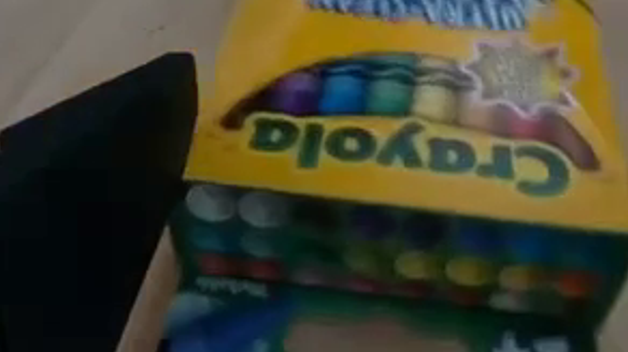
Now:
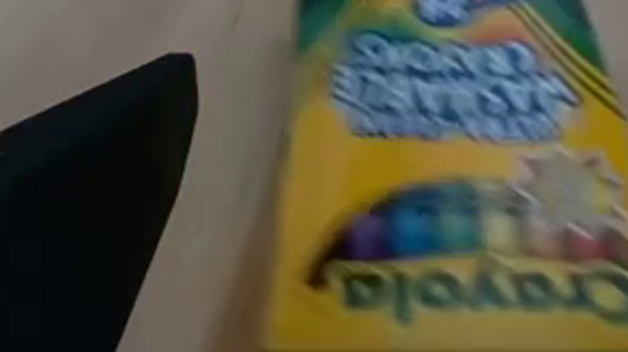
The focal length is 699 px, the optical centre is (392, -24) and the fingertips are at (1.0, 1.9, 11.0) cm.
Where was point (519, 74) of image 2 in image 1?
out of view
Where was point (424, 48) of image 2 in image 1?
out of view
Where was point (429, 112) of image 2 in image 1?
out of view
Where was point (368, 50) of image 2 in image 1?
out of view
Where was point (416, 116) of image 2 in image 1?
out of view
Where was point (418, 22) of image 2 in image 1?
out of view
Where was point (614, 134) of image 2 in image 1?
[580, 30]
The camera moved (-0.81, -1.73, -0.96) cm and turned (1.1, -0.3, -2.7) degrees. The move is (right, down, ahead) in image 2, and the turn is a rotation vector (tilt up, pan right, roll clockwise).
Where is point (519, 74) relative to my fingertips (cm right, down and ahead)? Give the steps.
In image 1: out of view, so can't triangulate
Estimated depth: about 15.6 cm
Right of the camera = (x - centre x) * depth / focal length = (519 - 392) * 15.6 / 699 = 2.8 cm
Down from the camera = (y - centre y) * depth / focal length = (74 - (-24)) * 15.6 / 699 = 2.2 cm
From the fingertips = (right, down, depth) - fingertips = (2.8, 2.2, 15.6) - (1.0, 1.9, 11.0) = (1.8, 0.3, 4.6) cm
Between the fingers? no
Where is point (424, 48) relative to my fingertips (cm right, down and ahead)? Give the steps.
In image 1: out of view, so can't triangulate
Estimated depth: about 16.0 cm
Right of the camera = (x - centre x) * depth / focal length = (424 - 392) * 16.0 / 699 = 0.7 cm
Down from the camera = (y - centre y) * depth / focal length = (48 - (-24)) * 16.0 / 699 = 1.6 cm
From the fingertips = (right, down, depth) - fingertips = (0.7, 1.6, 16.0) - (1.0, 1.9, 11.0) = (-0.3, -0.3, 5.0) cm
Between the fingers? no
